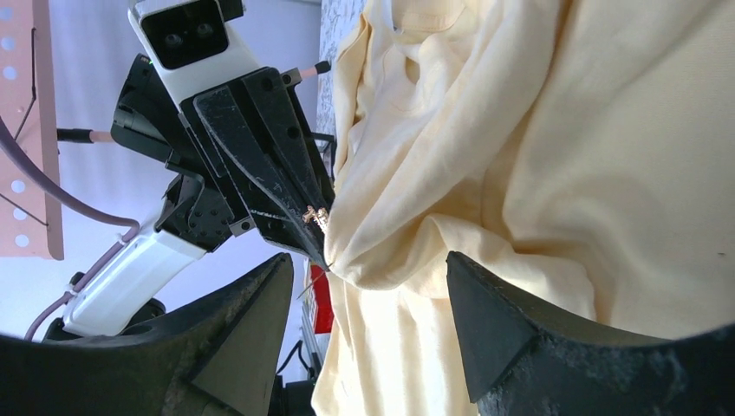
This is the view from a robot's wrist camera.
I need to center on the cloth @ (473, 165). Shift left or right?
right

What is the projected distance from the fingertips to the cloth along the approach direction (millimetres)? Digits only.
39

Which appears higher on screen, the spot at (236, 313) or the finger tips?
the finger tips

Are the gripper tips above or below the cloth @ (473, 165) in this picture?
below

